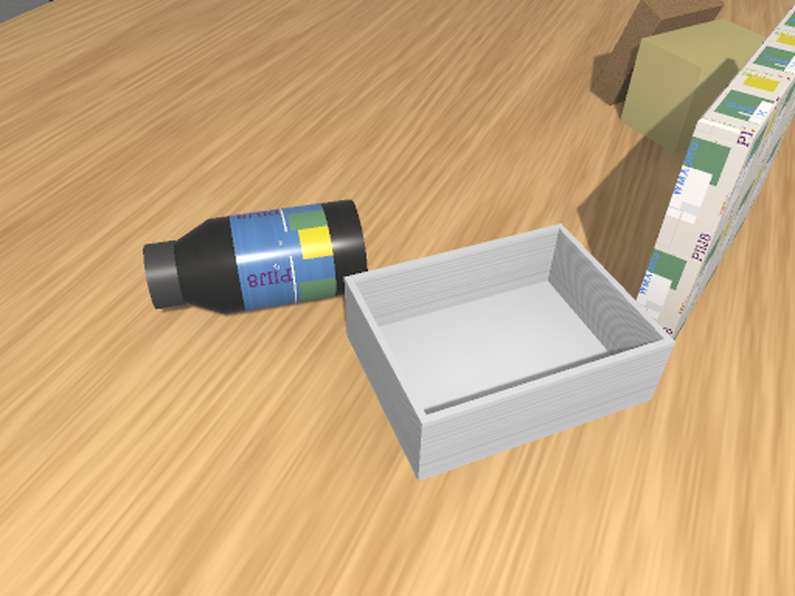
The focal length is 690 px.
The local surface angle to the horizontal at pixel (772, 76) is 0°.
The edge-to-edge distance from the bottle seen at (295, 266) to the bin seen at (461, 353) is 1.2 cm.
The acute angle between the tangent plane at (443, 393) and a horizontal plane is 0°.
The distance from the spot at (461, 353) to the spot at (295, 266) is 8.4 cm.
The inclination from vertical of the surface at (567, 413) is 0°.
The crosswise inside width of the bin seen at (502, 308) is 7.7 cm.
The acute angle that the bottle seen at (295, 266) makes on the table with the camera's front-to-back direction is 74°.
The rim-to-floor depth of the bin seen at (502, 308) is 3.3 cm.
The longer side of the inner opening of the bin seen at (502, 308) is 10.3 cm.
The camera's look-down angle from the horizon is 43°.
